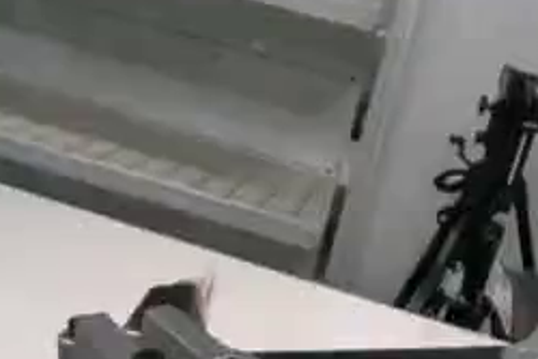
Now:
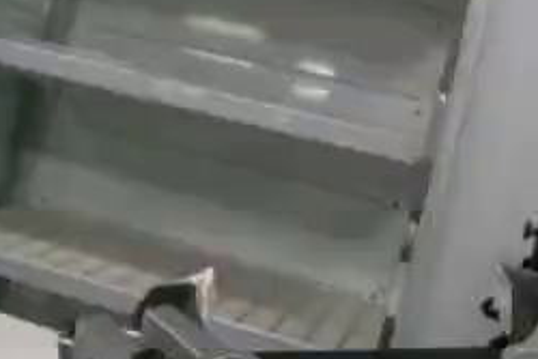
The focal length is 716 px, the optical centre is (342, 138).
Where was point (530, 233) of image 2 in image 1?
[485, 108]
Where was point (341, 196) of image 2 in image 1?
[298, 69]
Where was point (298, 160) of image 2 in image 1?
[255, 31]
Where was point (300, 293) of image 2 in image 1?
[255, 164]
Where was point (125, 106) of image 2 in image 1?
out of view
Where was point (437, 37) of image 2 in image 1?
out of view
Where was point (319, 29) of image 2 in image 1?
out of view
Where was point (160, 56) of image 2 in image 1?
out of view
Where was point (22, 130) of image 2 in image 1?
out of view
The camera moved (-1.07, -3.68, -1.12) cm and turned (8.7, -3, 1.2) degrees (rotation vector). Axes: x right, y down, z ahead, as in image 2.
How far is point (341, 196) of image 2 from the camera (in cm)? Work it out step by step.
Match in image 1: (298, 69)
Lens distortion: small
With the camera's turn undone = (298, 69) rotated by (-8.7, 3, -1.2) degrees = (335, 179)
Disparity in y = 179 - 196 = -17 px
Pixels from centre = 179 - 138 = 41 px
Depth = (focal length · move down - pixels from centre · move ahead) / disparity = (716 · (-3.68) - 41 · (-1.12)) / (-17) = (-2634.88 - (-45.92)) / (-17) = -2588.96 / (-17) = 152.3 cm
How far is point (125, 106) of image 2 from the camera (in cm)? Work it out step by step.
Match in image 1: out of view, so can't triangulate
Depth ≈ 161.1 cm
